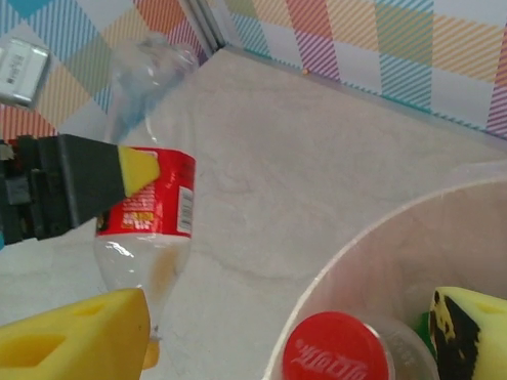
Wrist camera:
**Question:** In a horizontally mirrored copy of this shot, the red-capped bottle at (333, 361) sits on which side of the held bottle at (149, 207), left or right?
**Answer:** Left.

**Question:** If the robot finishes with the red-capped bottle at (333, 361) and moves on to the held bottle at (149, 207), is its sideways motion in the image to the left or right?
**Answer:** Left.

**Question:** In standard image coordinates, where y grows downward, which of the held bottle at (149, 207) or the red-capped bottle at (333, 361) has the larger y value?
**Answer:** The red-capped bottle.

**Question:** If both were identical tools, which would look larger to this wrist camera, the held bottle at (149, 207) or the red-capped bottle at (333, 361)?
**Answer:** The red-capped bottle.

